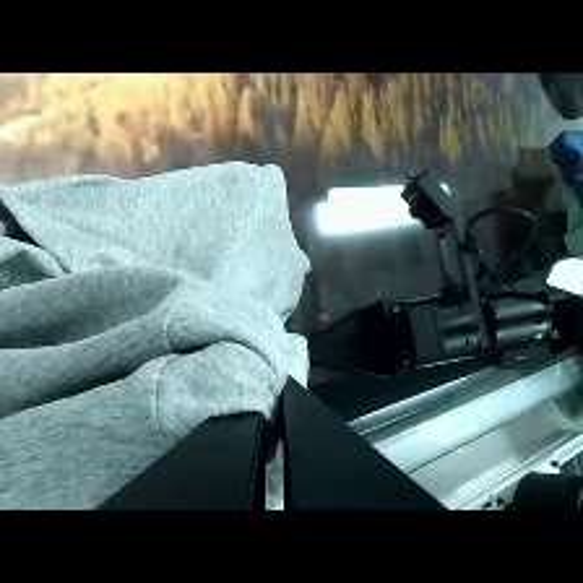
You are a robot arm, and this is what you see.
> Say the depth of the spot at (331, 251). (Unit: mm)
589
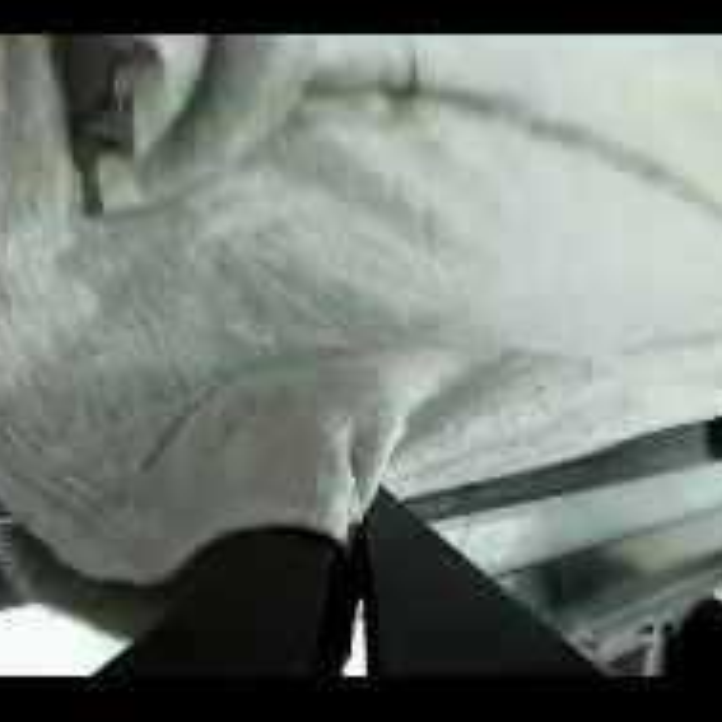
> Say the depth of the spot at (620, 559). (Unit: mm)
615
